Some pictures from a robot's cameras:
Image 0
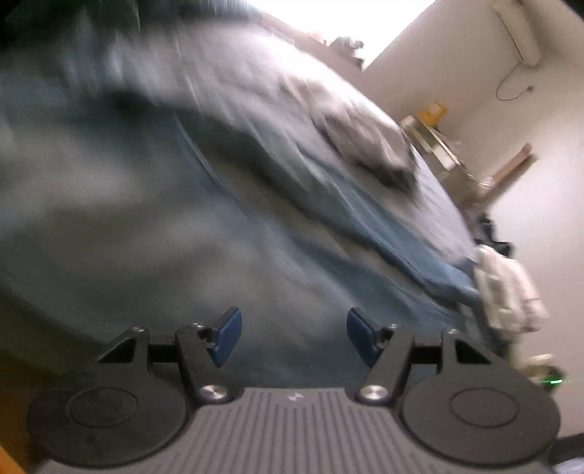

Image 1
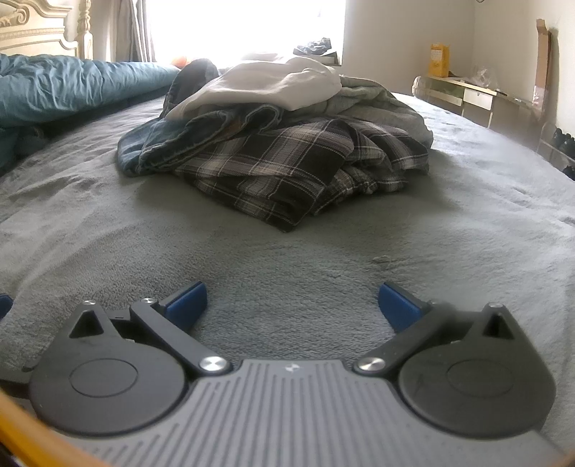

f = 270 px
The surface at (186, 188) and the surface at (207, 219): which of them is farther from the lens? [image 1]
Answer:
It would be the surface at (186, 188).
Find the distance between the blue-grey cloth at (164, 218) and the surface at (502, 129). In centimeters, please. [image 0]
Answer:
Roughly 281.4 cm.
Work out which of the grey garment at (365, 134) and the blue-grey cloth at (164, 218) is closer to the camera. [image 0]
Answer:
The blue-grey cloth, it seems.
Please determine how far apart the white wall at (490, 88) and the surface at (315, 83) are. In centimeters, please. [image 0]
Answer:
I get 254.1 cm.
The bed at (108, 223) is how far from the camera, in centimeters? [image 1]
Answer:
The bed at (108, 223) sits about 18.2 cm away.
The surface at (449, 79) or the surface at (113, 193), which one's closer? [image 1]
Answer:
The surface at (113, 193) sits closer.
